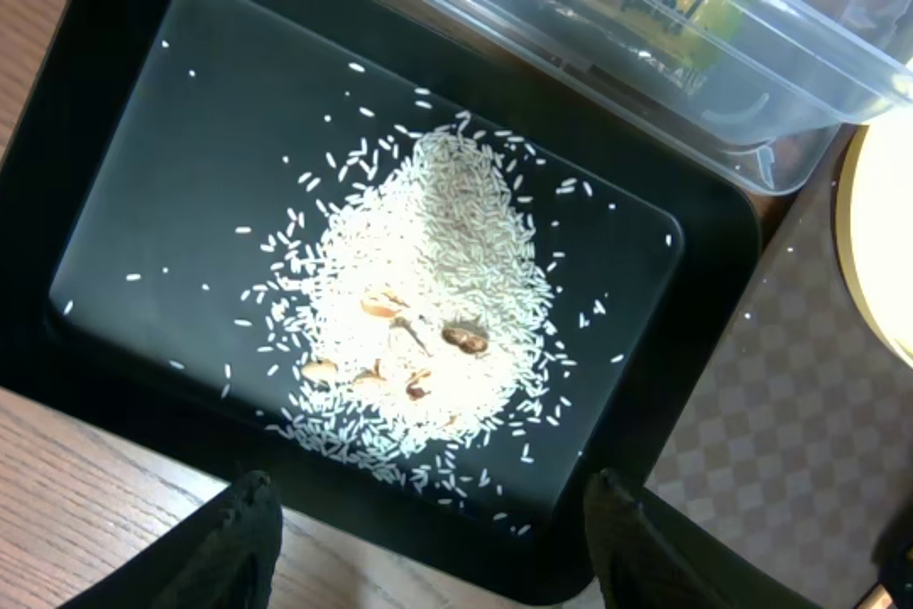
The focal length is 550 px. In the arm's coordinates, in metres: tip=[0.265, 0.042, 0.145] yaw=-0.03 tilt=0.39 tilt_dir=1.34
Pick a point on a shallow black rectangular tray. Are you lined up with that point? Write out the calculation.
Shallow black rectangular tray: pixel (73, 371)
Spot straight below the gripper: (398, 355)
Error right in the picture ~ -0.138 m
Error up in the picture ~ -0.006 m
Picture right, in the arm's axes = (cos(yaw), sin(yaw)) = (cos(-0.03), sin(-0.03)) = (1.000, -0.030)
Picture up, in the arm's axes = (-sin(yaw), cos(yaw)) = (0.030, 1.000)
Move = error right * picture right + error up * picture up = -0.138 * (1.000, -0.030) + (-0.006) * (0.030, 1.000) = (-0.138, -0.002) m
Target = tip + move = (0.265, 0.042) + (-0.138, -0.002) = (0.127, 0.040) m
Length of the move = sqrt((-0.138)**2 + (-0.002)**2) = 0.138 m
Lined up (within 0.02 m)? 0.138 >= 0.02, so no
